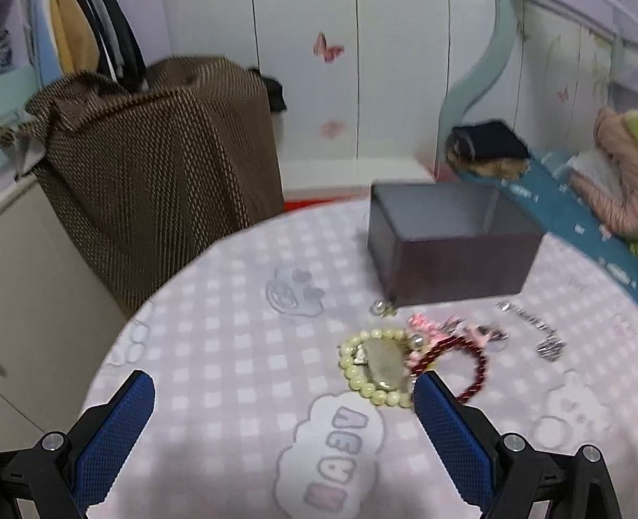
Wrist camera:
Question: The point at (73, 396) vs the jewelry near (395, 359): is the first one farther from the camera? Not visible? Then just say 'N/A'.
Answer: Yes

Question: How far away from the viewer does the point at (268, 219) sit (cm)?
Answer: 91.9

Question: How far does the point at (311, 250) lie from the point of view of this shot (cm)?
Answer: 32.5

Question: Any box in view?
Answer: Yes

